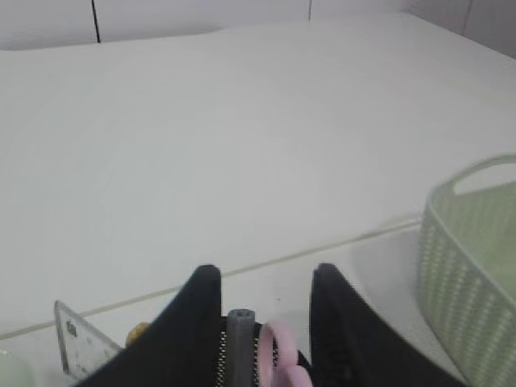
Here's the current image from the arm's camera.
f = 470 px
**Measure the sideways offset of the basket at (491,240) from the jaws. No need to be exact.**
0.18 meters to the right.

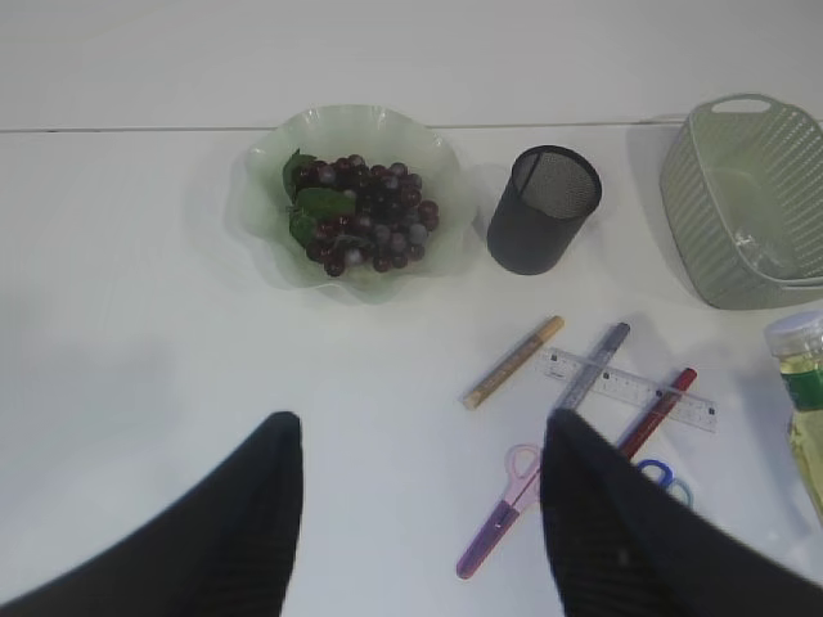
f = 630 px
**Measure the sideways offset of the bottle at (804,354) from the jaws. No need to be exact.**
0.27 meters to the right.

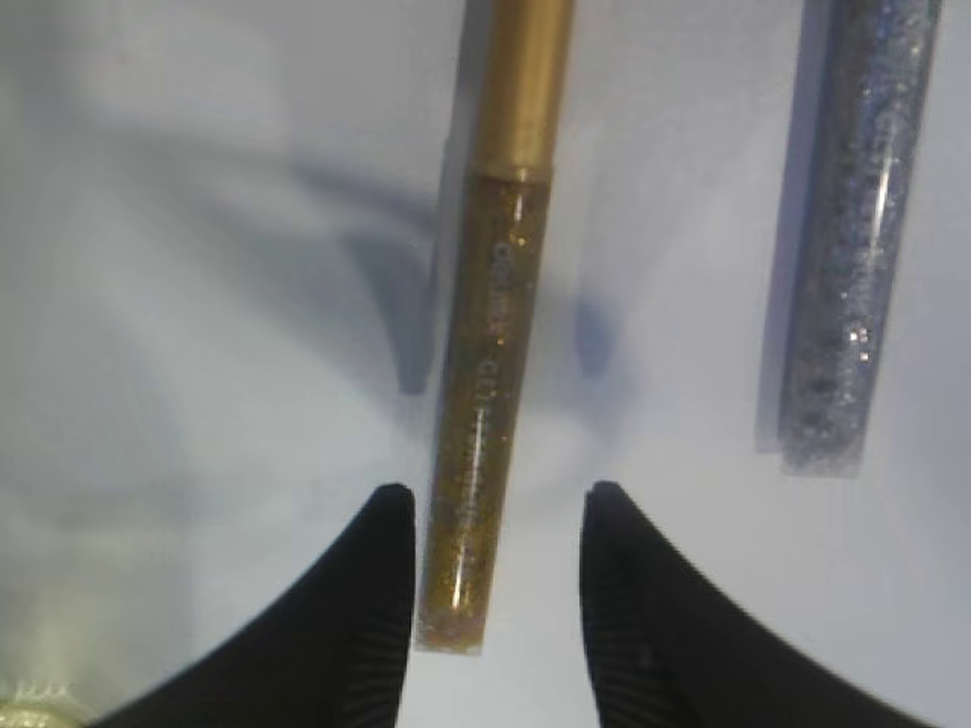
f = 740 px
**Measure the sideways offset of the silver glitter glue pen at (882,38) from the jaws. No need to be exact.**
0.06 meters to the right.

